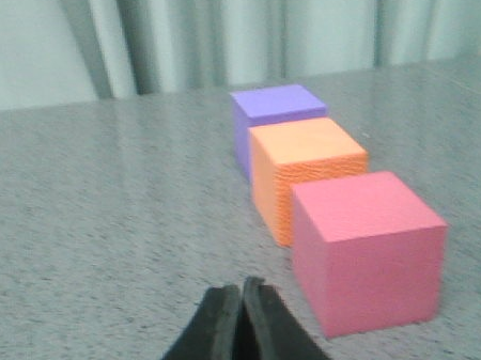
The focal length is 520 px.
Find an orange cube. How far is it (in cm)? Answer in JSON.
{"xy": [294, 153], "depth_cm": 32.4}
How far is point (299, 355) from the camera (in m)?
0.083
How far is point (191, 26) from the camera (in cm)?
63.0
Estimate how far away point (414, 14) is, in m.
0.656
